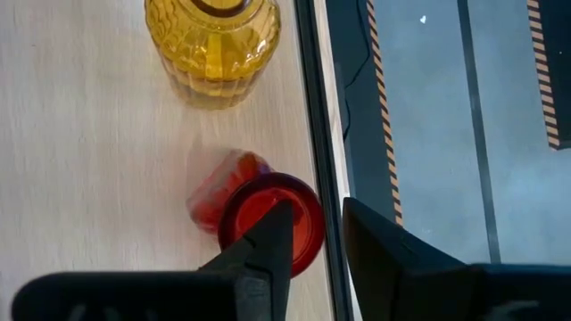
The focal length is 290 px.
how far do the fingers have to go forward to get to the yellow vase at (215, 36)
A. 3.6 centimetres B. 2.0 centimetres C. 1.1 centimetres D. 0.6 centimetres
A
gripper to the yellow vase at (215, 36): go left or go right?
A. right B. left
B
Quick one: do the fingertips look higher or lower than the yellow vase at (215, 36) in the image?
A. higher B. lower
B
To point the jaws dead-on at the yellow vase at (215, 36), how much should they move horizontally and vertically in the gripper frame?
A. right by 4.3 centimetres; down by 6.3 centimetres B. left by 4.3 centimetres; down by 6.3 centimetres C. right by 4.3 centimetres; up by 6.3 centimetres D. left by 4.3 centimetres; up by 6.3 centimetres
D
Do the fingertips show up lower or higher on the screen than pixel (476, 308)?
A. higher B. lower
A
